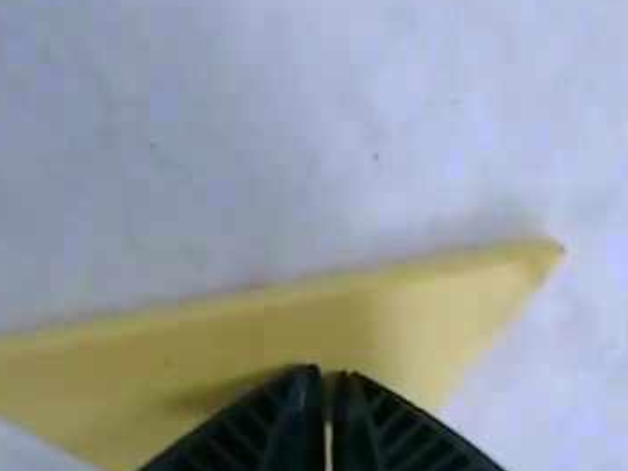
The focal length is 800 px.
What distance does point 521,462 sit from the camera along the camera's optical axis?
0.13m

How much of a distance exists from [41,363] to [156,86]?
0.150ft

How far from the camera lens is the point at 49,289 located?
0.412 ft

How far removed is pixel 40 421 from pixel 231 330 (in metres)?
0.03

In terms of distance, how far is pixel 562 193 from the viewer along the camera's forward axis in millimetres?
123

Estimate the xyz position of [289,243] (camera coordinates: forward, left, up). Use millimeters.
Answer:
(125, 4, -1)

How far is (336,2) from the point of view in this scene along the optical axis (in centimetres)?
11.8

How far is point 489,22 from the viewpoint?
0.388ft

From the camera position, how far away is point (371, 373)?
0.13 metres

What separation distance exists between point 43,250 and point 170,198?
0.067 feet

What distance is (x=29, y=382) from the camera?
0.13 metres

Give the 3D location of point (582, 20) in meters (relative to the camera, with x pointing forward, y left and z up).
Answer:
(0.118, -0.039, 0.031)

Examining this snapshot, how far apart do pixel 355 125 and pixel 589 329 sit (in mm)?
50

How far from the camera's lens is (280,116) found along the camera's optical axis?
121 mm

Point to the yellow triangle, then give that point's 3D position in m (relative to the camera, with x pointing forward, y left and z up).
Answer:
[225,355], at (0.127, 0.014, -0.019)
